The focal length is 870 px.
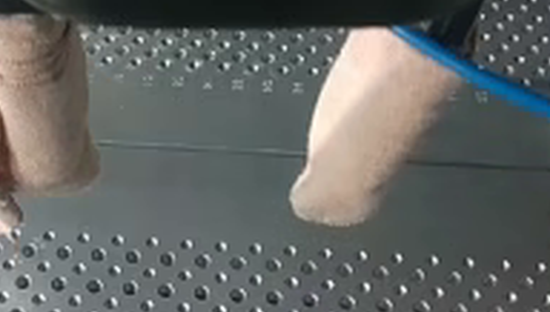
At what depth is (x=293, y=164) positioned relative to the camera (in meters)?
0.547

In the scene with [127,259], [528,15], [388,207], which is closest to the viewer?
[127,259]

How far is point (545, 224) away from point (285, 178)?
0.503 ft

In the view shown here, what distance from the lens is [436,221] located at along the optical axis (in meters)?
0.535

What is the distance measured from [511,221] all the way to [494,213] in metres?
0.010

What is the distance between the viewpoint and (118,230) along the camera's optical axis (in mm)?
504

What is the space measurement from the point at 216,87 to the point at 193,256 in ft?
0.422

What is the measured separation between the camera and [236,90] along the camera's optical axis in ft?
1.895

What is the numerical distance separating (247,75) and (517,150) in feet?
0.576

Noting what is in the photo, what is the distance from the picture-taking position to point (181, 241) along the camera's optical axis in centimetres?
50.4

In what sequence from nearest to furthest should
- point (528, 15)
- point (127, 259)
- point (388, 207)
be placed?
point (127, 259) → point (388, 207) → point (528, 15)

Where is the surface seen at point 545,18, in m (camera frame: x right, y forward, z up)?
(0.190, 0.648, 0.098)

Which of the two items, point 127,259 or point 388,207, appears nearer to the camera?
point 127,259

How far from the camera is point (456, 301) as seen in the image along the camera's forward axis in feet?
1.656

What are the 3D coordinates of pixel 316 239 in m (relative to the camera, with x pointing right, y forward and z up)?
(0.024, 0.517, -0.048)

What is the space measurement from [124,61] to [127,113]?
0.045 metres

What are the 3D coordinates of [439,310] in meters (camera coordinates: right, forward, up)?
(0.089, 0.500, -0.084)

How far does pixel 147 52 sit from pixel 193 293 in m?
0.184

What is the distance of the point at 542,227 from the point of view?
54.1cm

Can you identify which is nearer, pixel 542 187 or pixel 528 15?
pixel 542 187

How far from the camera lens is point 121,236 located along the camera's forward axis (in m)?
0.502

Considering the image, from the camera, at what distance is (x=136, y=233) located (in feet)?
1.652
